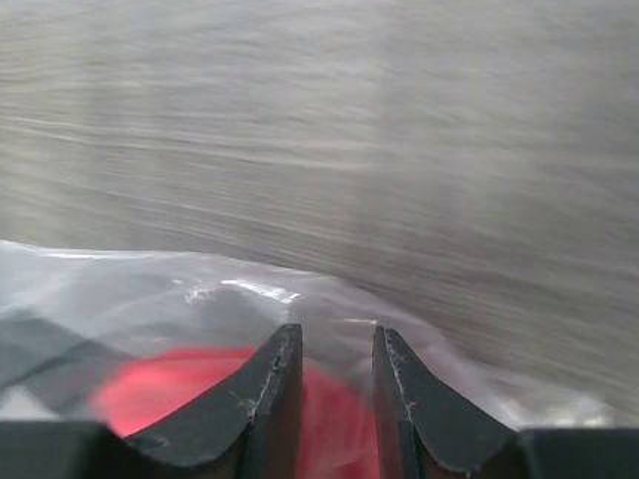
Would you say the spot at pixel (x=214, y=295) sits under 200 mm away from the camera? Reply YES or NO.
NO

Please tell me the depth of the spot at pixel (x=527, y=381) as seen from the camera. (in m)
Approx. 0.156 m

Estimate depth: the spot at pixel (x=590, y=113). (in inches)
Approx. 5.2 in

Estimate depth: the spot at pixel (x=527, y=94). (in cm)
Approx. 14.2 cm

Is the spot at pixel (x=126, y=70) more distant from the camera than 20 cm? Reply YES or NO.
YES

